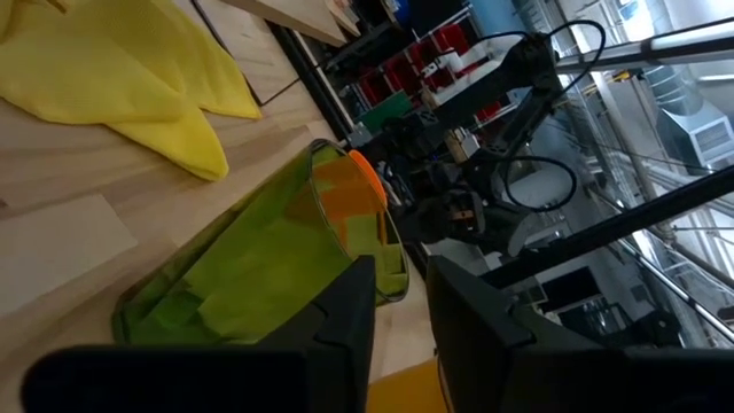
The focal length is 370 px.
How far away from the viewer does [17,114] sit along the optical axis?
222 mm

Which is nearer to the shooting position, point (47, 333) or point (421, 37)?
point (47, 333)

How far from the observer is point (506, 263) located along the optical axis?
78.7 cm

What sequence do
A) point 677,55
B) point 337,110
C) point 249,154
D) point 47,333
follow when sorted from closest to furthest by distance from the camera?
point 47,333, point 249,154, point 337,110, point 677,55

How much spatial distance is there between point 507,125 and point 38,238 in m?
0.62

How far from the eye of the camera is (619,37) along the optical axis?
343.2 cm

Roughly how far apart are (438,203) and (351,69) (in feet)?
12.66

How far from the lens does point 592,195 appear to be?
441.4cm

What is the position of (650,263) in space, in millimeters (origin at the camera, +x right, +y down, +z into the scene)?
(3355, 632, 4387)

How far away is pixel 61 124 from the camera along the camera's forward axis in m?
0.24

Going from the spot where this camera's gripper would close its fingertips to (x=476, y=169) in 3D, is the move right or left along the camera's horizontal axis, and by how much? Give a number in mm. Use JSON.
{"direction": "right", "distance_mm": 164}

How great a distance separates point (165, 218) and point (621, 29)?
4331 mm

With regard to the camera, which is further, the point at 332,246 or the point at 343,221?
the point at 343,221

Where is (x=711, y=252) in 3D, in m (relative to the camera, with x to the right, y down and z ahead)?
(3.539, 0.441, 3.805)

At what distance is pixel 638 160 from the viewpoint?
12.806ft

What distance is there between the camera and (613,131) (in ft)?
13.59

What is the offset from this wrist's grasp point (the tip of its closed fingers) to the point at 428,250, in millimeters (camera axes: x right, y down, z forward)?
(125, 74, 748)

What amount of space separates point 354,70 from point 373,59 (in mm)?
233

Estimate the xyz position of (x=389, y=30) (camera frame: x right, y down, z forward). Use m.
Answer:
(0.210, -1.909, 3.928)

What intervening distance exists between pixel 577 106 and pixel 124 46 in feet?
16.00

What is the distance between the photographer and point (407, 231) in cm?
51.2

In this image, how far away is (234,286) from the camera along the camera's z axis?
0.18 meters

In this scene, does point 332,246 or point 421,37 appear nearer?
point 332,246

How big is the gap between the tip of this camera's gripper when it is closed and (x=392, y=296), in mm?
77

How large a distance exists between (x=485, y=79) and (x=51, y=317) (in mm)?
688

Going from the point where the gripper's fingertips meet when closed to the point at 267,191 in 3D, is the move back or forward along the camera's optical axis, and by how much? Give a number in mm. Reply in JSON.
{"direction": "forward", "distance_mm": 65}

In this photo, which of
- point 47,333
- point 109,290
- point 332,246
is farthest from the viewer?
point 109,290
